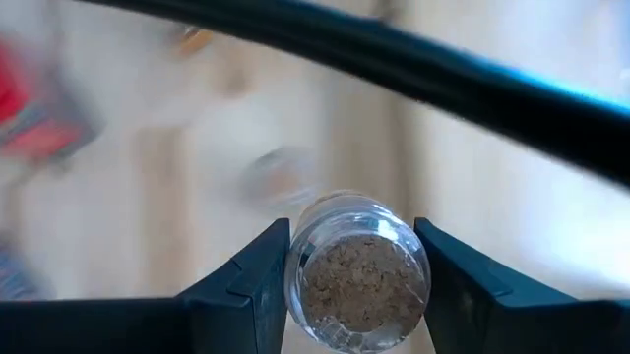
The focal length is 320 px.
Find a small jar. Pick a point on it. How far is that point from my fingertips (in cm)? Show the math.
Where the fingertips would meet: pixel (349, 233), depth ≈ 10.9 cm
Small jar: pixel (356, 267), depth ≈ 7.4 cm
Ahead = object depth − fingertip depth = 7.4 − 10.9 = -3.5 cm
Right of the fingertips ≈ -0.2 cm
Down from the fingertips ≈ 0.2 cm
Straight-line distance = √(ahead² + right² + down²) = √((-3.5)² + (-0.2)² + 0.2²) = 3.5 cm
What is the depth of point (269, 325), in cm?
7.3
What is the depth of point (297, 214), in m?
0.25
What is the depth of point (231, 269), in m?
0.07
